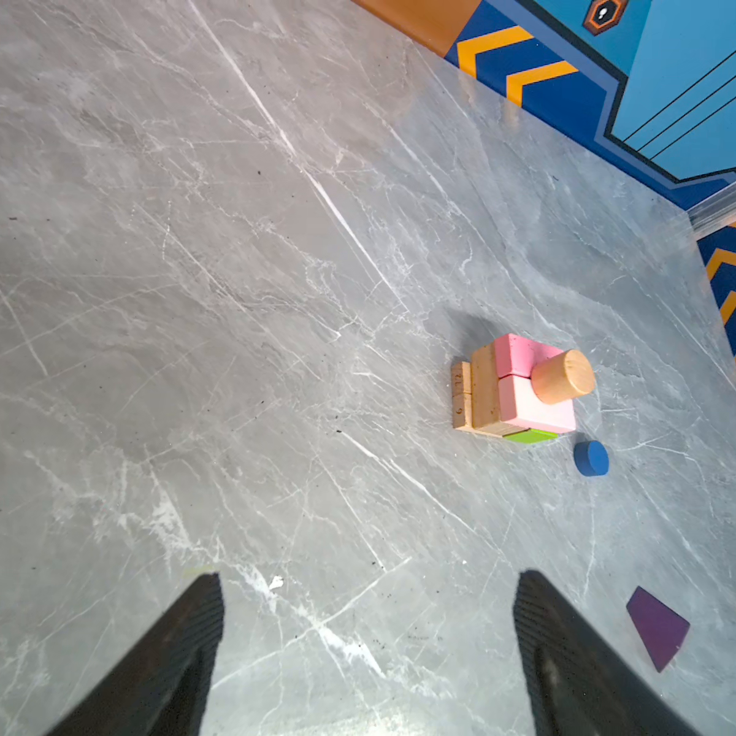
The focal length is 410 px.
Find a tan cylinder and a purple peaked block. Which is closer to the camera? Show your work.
Tan cylinder: pixel (563, 376), depth ≈ 27.2 cm
Purple peaked block: pixel (662, 627), depth ≈ 34.8 cm
Compare the depths: 27.2 < 34.8
Closer to the camera: tan cylinder
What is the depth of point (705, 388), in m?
0.560
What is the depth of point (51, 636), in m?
0.182
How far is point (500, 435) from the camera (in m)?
0.329
